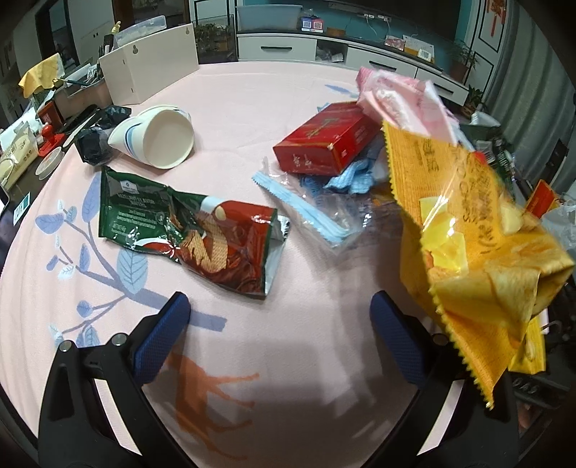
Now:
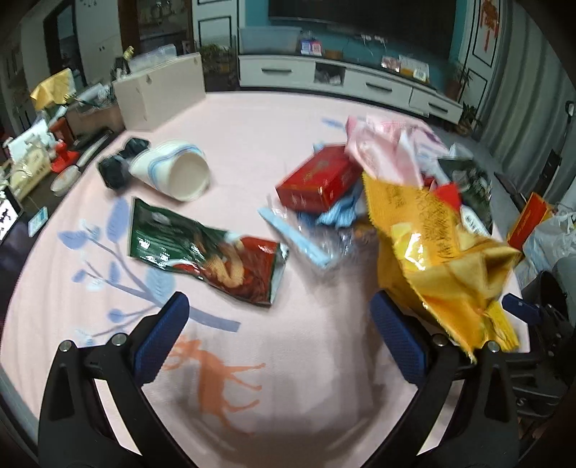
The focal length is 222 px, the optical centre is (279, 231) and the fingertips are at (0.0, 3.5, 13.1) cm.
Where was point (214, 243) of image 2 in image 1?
[191, 214]
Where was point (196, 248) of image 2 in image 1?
[170, 222]
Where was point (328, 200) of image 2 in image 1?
[339, 160]
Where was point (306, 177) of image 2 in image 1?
[310, 133]
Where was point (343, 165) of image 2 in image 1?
[357, 119]
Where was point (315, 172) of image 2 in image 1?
[323, 127]
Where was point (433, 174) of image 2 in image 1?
[459, 138]
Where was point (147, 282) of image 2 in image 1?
[117, 267]
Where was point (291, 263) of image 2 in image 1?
[292, 239]
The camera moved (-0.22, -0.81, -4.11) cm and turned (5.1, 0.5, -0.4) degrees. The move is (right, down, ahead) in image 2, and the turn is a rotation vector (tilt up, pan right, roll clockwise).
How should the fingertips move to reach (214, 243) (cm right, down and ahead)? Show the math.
In image 1: (191, 214)
Lens distortion: too large to triangulate
Depth by eye ≈ 15.0 cm
Right of the camera = (x - centre x) · depth / focal length = (214 - 279) · 15.0 / 222 = -4.4 cm
Down from the camera = (y - centre y) · depth / focal length = (243 - 231) · 15.0 / 222 = 0.8 cm
From the fingertips = (right, down, depth) - fingertips = (-4.4, 0.8, 15.0) - (0.0, 3.5, 13.1) = (-4.4, -2.7, 1.9) cm
Would closing now pinch that exact spot? no
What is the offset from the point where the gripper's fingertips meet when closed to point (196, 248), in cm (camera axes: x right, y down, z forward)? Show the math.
In image 1: (170, 222)
Lens distortion: too large to triangulate
Depth by eye ≈ 16.7 cm
Right of the camera ≈ -6.7 cm
Down from the camera ≈ 1.3 cm
From the fingertips = (right, down, depth) - fingertips = (-6.7, 1.3, 16.7) - (0.0, 3.5, 13.1) = (-6.7, -2.2, 3.6) cm
Would closing now pinch that exact spot? no
